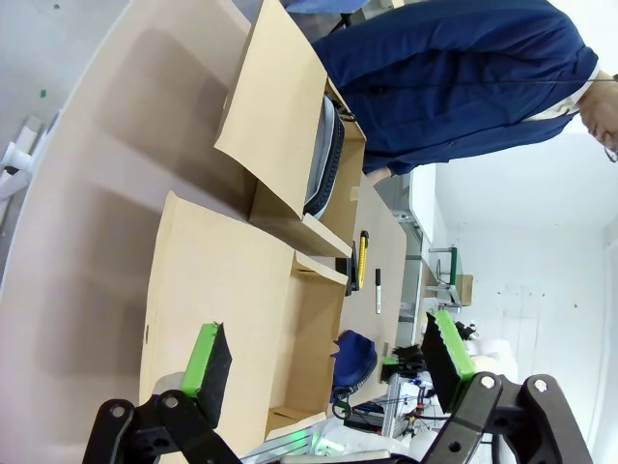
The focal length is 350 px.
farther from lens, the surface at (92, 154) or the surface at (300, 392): The surface at (300, 392)
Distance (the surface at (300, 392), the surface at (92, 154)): 48.3 cm
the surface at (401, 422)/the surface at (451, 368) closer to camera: The surface at (451, 368)
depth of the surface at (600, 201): 263.0 cm
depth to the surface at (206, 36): 38.7 cm
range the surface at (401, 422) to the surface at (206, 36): 232.6 cm
